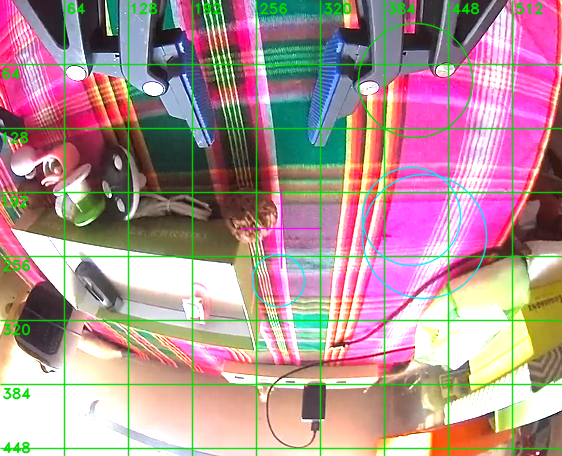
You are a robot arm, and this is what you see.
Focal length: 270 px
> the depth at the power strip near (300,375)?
37.2 cm
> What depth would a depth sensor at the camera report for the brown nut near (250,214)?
13.5 cm
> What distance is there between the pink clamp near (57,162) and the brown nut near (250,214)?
14.5 cm
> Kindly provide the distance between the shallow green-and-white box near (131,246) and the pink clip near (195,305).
8.7 cm
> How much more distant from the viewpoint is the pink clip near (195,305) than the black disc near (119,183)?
8.5 cm
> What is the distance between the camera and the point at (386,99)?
10.9 cm
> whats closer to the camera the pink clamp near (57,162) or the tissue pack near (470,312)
The pink clamp
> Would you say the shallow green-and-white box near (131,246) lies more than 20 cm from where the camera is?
No
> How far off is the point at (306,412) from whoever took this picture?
34.6 cm
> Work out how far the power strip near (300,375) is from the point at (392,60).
41.6 cm
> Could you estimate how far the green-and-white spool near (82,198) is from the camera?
13.8 cm
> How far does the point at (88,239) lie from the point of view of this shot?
15.3 cm
